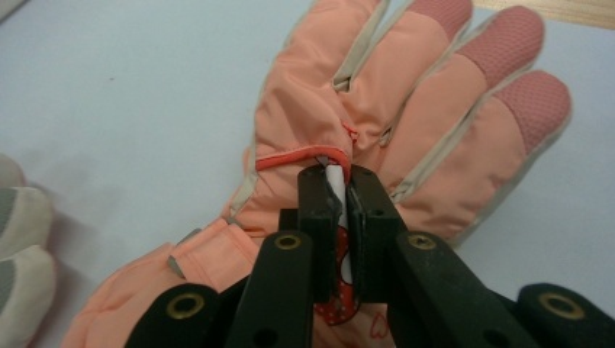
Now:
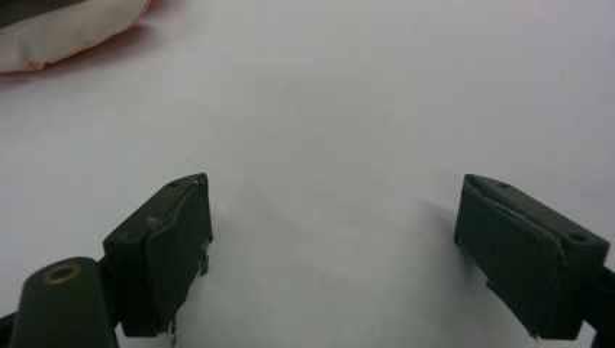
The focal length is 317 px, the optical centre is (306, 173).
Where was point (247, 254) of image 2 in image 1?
out of view
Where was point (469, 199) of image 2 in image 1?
on the gripper
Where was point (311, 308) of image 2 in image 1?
out of view
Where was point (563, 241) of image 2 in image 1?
on the gripper
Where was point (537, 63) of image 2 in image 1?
out of view
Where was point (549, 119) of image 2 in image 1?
out of view
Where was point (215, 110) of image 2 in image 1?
out of view
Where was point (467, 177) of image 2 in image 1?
on the gripper
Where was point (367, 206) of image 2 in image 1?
out of view
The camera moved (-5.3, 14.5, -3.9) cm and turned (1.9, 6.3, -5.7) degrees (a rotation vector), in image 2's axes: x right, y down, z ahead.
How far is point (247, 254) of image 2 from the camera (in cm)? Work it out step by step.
In image 1: out of view, so can't triangulate
Depth ~ 10.5 cm
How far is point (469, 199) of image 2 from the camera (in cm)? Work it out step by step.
In image 1: it moves with the camera, so can't triangulate
Depth ~ 8.4 cm
